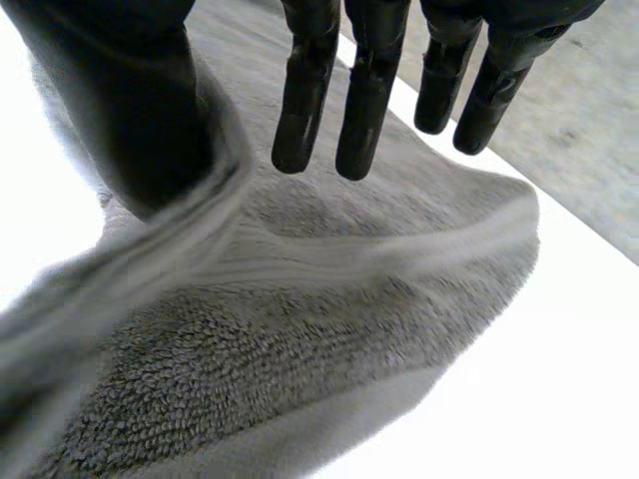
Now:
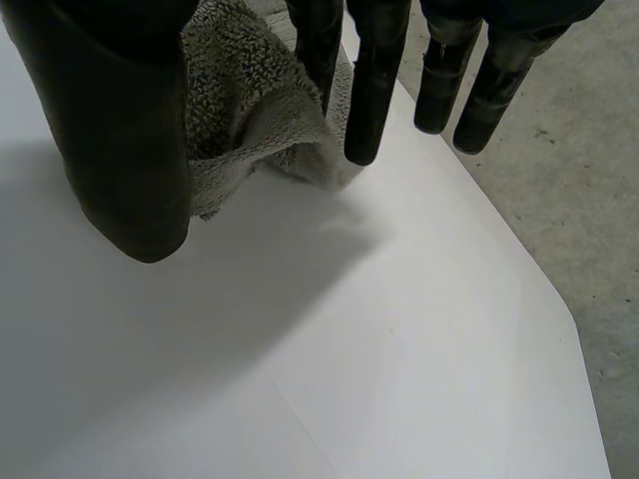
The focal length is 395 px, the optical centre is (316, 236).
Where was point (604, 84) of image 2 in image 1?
out of view
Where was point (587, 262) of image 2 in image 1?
out of view
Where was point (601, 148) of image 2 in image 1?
out of view
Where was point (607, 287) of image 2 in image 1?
out of view
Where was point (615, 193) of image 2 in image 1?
out of view
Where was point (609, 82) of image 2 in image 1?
out of view
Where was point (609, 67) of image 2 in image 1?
out of view
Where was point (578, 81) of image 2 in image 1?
out of view
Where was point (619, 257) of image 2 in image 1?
out of view
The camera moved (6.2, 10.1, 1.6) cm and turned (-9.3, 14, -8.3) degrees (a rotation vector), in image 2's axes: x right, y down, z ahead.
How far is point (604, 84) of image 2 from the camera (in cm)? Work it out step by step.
Match in image 1: out of view, so can't triangulate
Depth ~ 49.0 cm
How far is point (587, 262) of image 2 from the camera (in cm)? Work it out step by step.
Match in image 1: out of view, so can't triangulate
Depth ~ 54.8 cm
